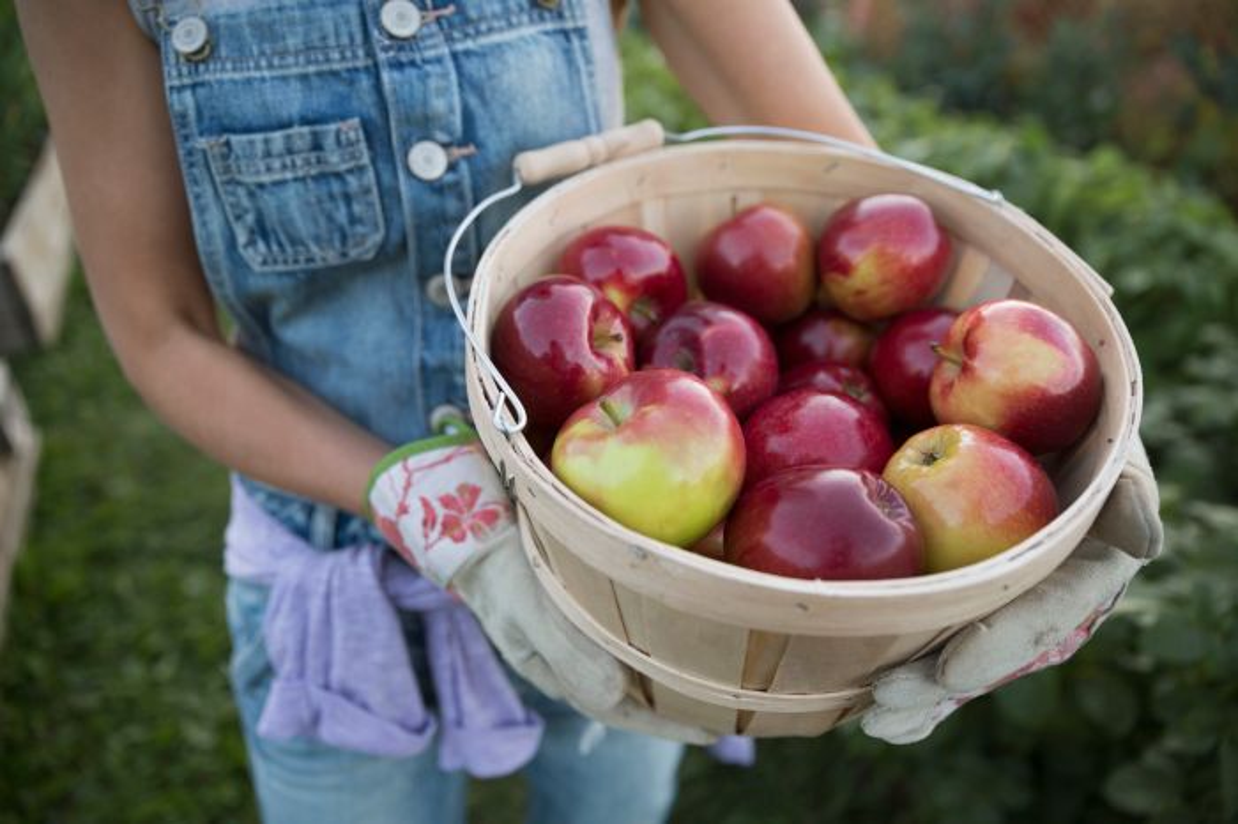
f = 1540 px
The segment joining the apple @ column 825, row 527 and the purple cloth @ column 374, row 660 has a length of 296 mm.
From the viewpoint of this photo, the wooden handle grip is 743 mm away.
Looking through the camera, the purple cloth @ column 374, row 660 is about 827 mm away.
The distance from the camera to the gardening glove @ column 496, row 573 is 706 mm.
